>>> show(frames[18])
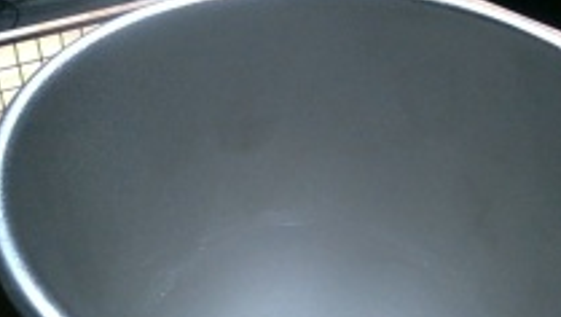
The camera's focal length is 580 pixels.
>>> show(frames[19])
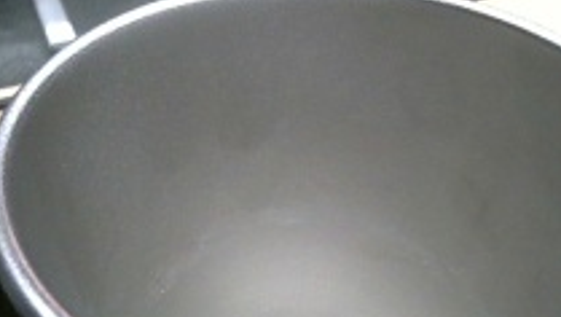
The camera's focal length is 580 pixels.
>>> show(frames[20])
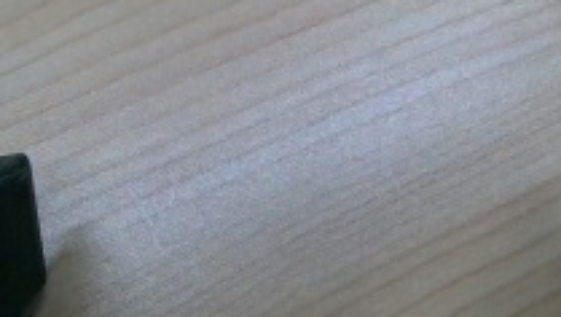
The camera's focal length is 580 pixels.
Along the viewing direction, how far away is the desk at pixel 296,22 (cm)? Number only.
12.0
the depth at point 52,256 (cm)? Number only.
9.8
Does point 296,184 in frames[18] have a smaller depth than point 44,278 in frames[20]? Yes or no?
No.
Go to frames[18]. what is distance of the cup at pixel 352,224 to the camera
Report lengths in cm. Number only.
12.6
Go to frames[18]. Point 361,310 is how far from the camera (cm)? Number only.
14.0
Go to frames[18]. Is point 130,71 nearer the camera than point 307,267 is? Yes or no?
Yes.
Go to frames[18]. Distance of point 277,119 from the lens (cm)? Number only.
10.6
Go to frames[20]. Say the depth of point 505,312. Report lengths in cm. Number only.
9.6
